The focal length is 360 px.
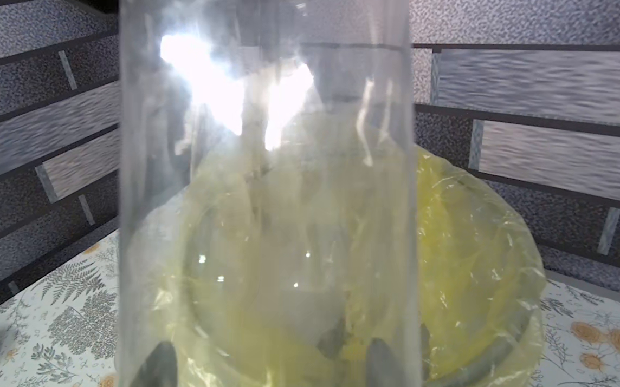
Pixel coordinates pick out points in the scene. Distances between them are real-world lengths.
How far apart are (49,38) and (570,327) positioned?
2.991 ft

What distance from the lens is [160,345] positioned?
0.06m

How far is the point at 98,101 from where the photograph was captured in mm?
704

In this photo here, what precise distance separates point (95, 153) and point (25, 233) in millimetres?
193

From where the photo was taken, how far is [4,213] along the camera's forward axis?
0.62 meters

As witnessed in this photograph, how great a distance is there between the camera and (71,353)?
52.9 cm

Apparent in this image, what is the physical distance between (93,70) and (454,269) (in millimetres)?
724

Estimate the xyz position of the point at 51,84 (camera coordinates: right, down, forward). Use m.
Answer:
(-0.492, -0.192, 0.619)

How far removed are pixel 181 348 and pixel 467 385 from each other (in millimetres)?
161

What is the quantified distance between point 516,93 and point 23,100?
80.7 cm

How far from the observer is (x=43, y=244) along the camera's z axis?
2.281 ft

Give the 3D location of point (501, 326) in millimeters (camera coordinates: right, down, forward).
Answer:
(97, 63, 209)

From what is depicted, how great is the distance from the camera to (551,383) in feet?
1.53

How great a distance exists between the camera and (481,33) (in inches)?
20.35

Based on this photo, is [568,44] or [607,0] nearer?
[607,0]

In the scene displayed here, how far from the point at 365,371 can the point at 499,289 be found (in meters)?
0.23

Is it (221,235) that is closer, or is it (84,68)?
(221,235)

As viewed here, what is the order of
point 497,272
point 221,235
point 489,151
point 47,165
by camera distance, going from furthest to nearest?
point 47,165 → point 489,151 → point 497,272 → point 221,235

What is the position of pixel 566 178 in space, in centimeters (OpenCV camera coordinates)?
(35.2, -2.4, 55.5)

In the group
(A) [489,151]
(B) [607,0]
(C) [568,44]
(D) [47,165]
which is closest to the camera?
(B) [607,0]

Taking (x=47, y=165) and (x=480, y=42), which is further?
(x=47, y=165)

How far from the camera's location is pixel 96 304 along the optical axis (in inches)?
23.59

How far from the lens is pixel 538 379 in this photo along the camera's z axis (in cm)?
47.2
